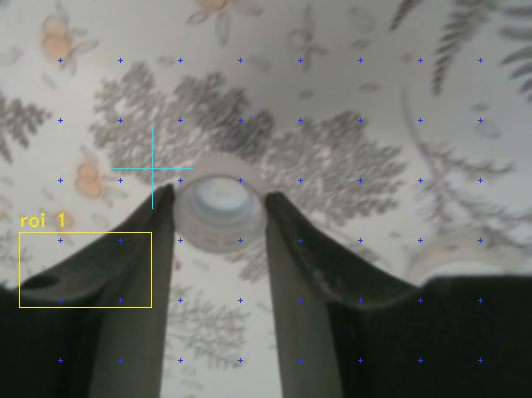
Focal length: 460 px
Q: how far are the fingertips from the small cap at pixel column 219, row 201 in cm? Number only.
0.6

